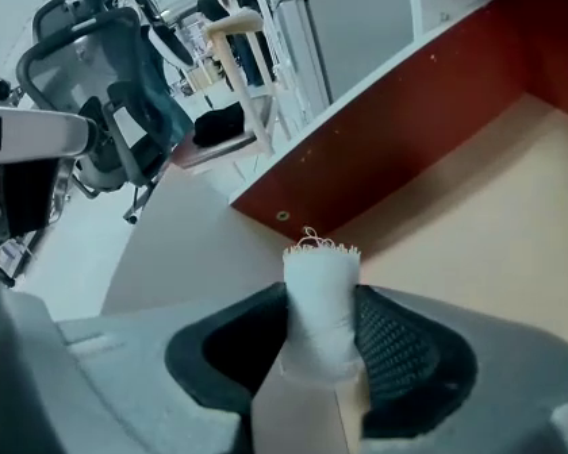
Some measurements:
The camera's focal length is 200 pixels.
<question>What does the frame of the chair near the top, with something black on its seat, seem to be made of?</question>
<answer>Light-coloured wood</answer>
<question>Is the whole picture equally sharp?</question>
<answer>No, parts of the gripper close to the camera at the bottom look blurry.</answer>
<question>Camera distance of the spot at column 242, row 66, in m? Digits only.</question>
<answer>2.334</answer>
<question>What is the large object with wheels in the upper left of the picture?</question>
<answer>It is an office chair with armrests.</answer>
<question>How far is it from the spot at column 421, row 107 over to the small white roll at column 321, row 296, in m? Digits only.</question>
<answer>0.143</answer>
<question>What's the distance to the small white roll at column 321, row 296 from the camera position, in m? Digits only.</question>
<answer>0.105</answer>
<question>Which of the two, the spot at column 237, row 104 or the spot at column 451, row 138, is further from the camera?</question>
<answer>spot at column 237, row 104</answer>
